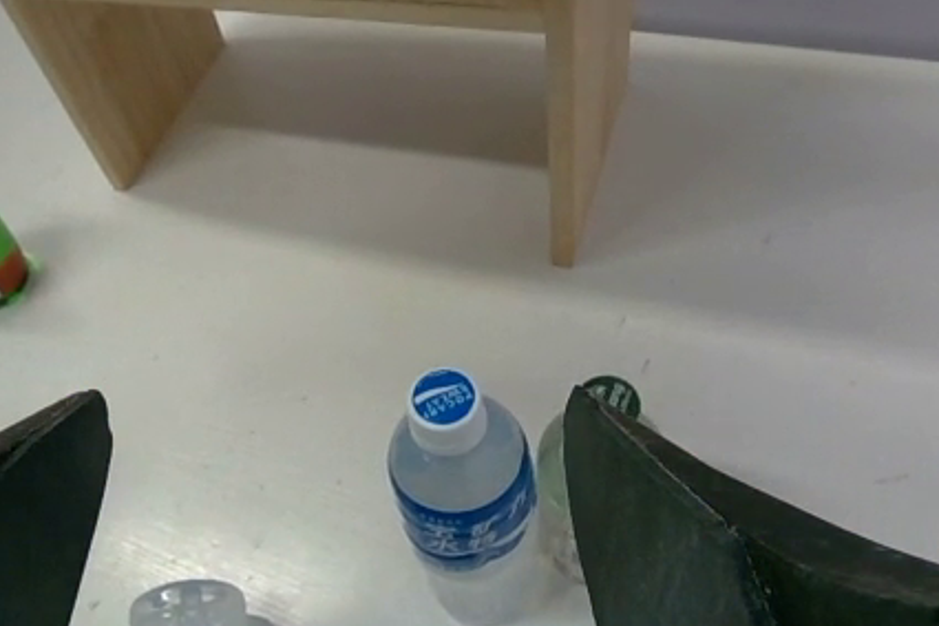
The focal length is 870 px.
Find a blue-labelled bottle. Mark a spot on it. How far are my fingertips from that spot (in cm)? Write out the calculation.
Where the fingertips would meet: at (331, 414), depth: about 14.9 cm
Blue-labelled bottle: at (460, 458), depth: about 34.7 cm
Forward = object depth - fingertip depth = 34.7 - 14.9 = 19.8 cm
Right of the fingertips: about 4.5 cm
Down from the fingertips: about 4.3 cm
Distance = sqrt(forward^2 + right^2 + down^2) = sqrt(19.8^2 + 4.5^2 + 4.3^2) = 20.8 cm
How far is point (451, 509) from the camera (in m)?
0.363
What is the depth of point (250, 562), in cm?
53.5
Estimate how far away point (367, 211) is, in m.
0.683
